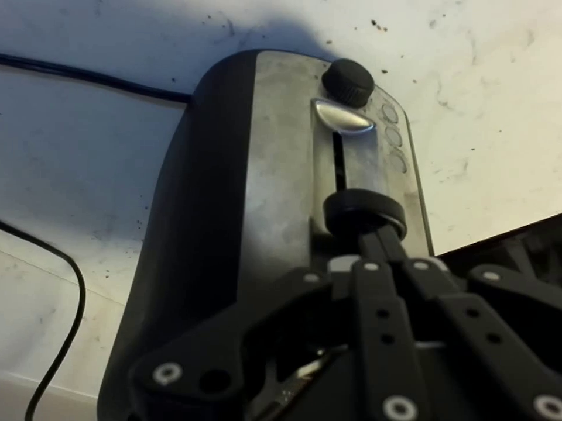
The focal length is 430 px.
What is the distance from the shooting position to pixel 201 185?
0.646 feet

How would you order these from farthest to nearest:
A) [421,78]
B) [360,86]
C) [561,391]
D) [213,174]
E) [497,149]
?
[497,149] > [421,78] > [360,86] > [213,174] > [561,391]

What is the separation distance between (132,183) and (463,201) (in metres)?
0.283

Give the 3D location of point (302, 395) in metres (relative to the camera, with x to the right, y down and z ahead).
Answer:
(0.004, 0.036, 0.084)

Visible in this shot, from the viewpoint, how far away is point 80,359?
47.5cm

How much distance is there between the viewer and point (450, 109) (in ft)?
0.968

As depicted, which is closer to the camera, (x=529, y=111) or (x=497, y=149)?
(x=529, y=111)

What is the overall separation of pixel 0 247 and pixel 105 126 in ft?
0.736

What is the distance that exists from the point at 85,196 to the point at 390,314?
0.346 m

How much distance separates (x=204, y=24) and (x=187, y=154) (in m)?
0.087

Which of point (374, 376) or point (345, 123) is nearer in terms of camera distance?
point (374, 376)

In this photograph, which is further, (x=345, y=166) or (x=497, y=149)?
(x=497, y=149)

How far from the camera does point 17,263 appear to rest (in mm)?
459

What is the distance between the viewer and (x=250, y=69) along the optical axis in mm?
233

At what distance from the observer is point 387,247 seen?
0.144 m

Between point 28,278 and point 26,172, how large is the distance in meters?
0.156

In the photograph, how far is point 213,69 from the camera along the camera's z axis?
0.834 feet

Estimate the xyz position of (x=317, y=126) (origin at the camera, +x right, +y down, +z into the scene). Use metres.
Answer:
(0.019, -0.043, 0.219)

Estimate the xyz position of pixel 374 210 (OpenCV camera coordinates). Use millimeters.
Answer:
(36, 0, 164)

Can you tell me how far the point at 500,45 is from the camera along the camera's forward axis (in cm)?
25.7

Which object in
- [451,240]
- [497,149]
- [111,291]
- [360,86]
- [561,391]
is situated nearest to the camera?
[561,391]

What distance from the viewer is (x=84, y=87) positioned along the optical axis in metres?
0.294

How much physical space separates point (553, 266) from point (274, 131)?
178.7cm
